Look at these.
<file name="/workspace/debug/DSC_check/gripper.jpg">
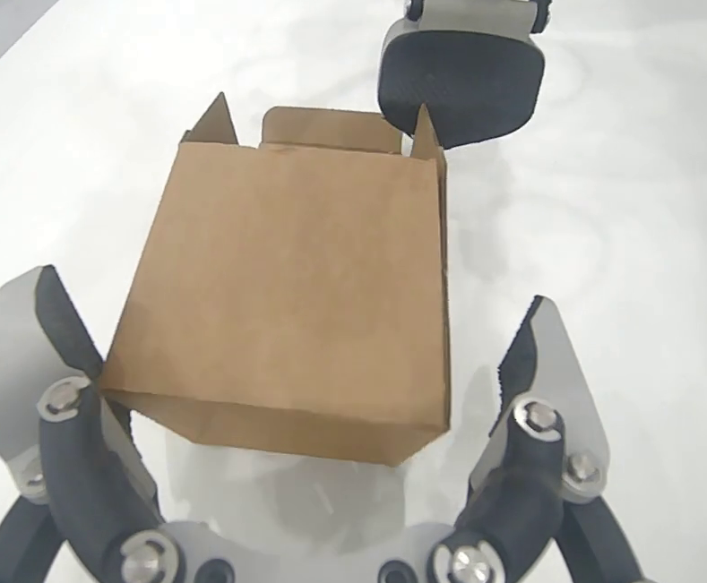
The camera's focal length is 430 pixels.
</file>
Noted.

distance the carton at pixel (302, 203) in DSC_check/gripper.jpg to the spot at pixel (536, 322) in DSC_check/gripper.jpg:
3 in
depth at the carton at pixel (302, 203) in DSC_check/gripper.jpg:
5 in
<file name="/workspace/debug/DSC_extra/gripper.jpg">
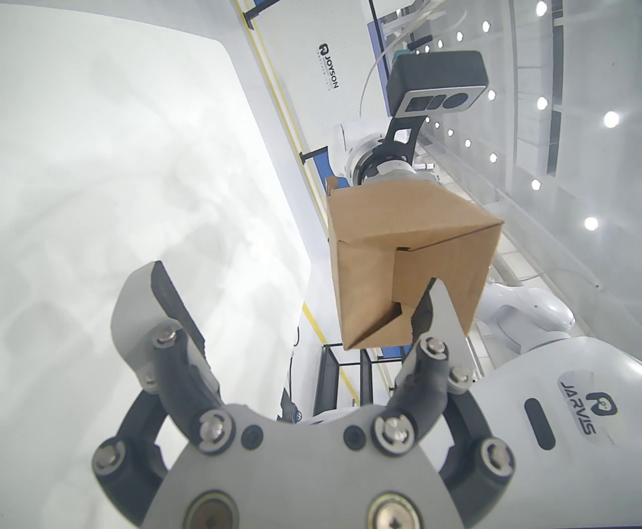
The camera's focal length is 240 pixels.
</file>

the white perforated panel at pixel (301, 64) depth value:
94 in
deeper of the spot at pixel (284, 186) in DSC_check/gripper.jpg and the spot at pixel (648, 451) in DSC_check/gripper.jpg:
The spot at pixel (648, 451) in DSC_check/gripper.jpg
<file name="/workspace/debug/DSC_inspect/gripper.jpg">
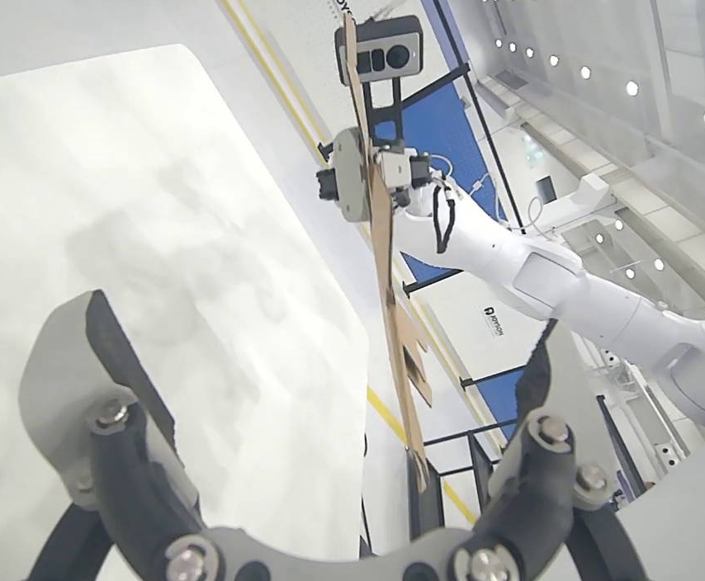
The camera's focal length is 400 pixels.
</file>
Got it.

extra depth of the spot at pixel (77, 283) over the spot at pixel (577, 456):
8 in
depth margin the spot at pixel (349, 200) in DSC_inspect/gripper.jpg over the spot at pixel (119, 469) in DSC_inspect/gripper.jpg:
9 in
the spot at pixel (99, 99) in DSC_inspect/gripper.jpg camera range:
14 in
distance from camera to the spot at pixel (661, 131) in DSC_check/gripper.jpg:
10 in
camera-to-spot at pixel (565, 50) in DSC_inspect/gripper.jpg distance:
218 in
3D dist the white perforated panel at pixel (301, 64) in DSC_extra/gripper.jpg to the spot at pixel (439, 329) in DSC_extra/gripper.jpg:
123 in
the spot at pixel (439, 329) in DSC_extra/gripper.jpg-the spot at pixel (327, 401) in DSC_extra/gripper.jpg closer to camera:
The spot at pixel (439, 329) in DSC_extra/gripper.jpg
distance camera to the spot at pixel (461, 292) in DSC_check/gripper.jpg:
8 in
